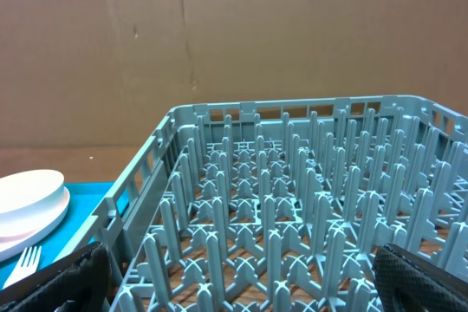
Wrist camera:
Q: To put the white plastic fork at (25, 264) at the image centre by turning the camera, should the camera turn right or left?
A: Left.
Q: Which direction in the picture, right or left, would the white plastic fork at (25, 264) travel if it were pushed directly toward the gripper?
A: Right.
